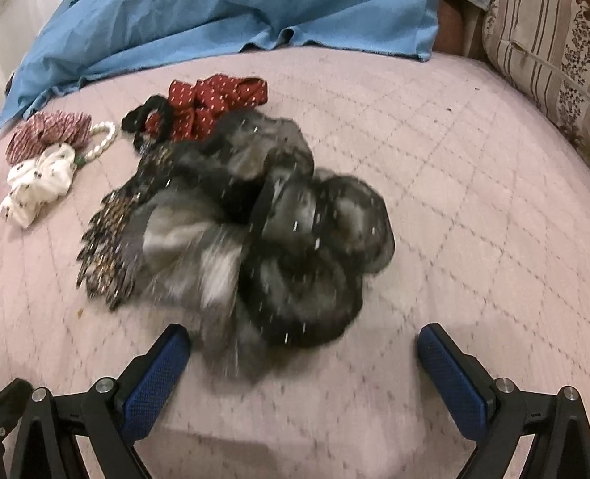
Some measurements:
> I need the actual distance from point (399, 145) to point (341, 56), not the on-screen one. Use cm.
Taking depth into account, point (399, 145) and point (341, 56) are 21.7 cm apart.
> Report the depth value at point (284, 461). Use cm.
The depth of point (284, 461) is 7.7 cm.
> Between point (399, 145) and point (341, 56), which is nearer the lens?
Of the two, point (341, 56) and point (399, 145), the one nearest the camera is point (399, 145).
> depth from camera for point (260, 430)
Use cm.
From the viewpoint of this photo, point (260, 430) is 8.5 cm away.
